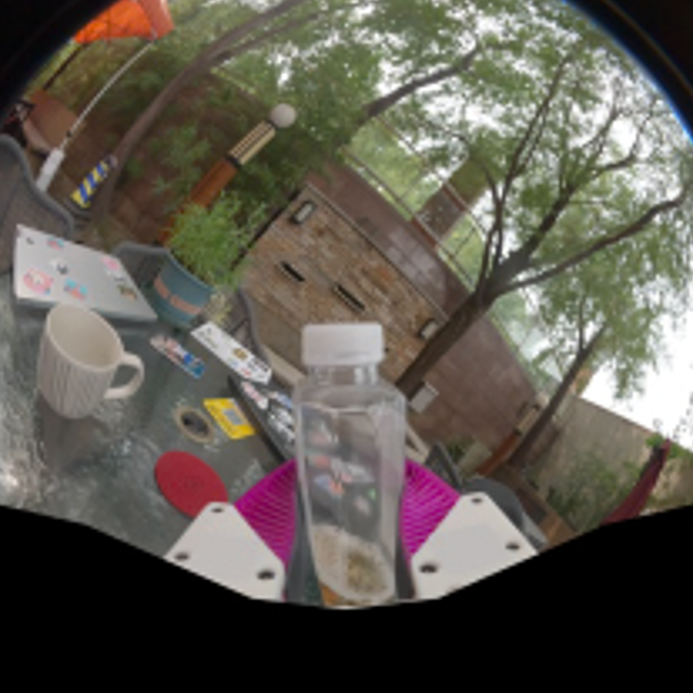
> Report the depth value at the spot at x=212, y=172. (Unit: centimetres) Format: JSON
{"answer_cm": 197.5}
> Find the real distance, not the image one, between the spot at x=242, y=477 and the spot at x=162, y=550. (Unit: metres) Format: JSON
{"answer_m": 0.181}
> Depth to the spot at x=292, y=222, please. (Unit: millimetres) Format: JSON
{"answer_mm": 2957}
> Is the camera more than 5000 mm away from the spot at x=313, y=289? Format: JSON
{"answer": false}
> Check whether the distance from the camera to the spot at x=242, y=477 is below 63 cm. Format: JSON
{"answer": true}
